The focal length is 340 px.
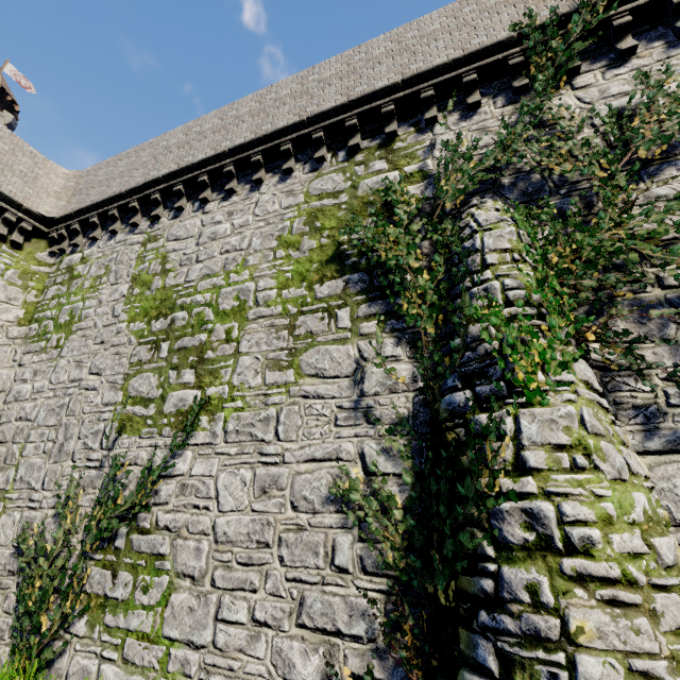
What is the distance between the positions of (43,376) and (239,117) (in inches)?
402

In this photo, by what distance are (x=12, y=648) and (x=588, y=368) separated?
1191 centimetres

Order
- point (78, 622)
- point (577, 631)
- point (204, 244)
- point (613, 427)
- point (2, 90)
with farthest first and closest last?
point (2, 90) → point (204, 244) → point (78, 622) → point (613, 427) → point (577, 631)

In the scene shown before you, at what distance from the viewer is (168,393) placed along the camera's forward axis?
8.26m

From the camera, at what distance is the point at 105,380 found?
30.5 feet

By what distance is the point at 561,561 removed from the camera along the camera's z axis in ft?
12.0

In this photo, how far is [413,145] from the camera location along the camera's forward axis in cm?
843

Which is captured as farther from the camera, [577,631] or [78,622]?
[78,622]

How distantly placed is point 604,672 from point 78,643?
8773 mm

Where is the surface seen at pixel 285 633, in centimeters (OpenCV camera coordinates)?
(-87, 465, 538)

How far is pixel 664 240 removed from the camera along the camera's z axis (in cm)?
555

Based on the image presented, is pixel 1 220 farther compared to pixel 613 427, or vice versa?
pixel 1 220

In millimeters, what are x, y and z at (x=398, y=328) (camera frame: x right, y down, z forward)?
(1159, -219, 6680)

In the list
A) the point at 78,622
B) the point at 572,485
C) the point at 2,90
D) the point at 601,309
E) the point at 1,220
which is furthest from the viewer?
the point at 2,90

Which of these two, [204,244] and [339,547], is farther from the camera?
[204,244]

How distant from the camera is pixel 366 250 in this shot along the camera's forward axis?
286 inches

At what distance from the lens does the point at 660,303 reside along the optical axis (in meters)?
5.23

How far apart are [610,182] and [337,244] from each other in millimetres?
5248

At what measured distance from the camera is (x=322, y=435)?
21.1 ft

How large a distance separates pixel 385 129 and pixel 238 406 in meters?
7.82

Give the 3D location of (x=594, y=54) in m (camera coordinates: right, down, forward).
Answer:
(5.60, -6.27, 7.48)

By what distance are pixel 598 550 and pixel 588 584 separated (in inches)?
14.2

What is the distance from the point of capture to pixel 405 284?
671 cm
